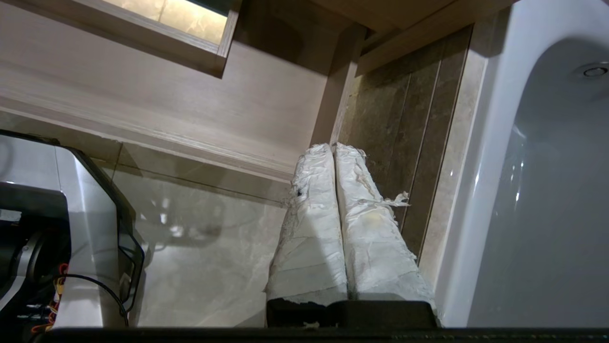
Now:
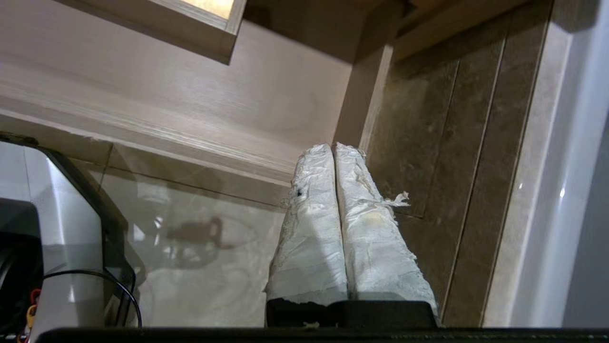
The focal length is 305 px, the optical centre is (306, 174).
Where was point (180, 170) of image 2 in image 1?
[180, 167]
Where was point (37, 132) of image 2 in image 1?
[58, 133]
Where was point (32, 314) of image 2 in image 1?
[61, 284]
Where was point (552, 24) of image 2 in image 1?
[470, 51]
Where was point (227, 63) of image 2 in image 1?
[220, 77]
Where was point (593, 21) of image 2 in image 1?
[501, 49]
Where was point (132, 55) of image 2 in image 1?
[142, 72]
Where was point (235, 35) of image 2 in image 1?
[225, 57]
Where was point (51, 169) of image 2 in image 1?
[77, 165]
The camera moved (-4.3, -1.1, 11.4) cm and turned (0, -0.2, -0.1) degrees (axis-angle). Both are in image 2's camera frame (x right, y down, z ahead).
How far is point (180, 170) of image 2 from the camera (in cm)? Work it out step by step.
Same point in image 1: (180, 167)
Lens distortion: small
Corrected for the turn = (180, 167) rotated by (0, 0.2, 0.1) degrees = (181, 167)
Parallax in y = 167 - 170 = -3 px, too small to triangulate
Depth by eye ≈ 75.1 cm
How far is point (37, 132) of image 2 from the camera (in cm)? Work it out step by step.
Same point in image 1: (58, 133)
Lens distortion: small
Corrected for the turn = (58, 133) rotated by (0, 0.2, 0.1) degrees = (60, 133)
Parallax in x = 60 - 37 = 23 px
Pixels from centre = 60 - 306 = -246 px
Depth = (focal length · move right - pixels from centre · move ahead) / parallax = (305 · (-4.3) - (-246) · 11.4) / 23 = (-1311.5 - (-2804.4)) / 23 = 1492.9 / 23 = 64.9 cm
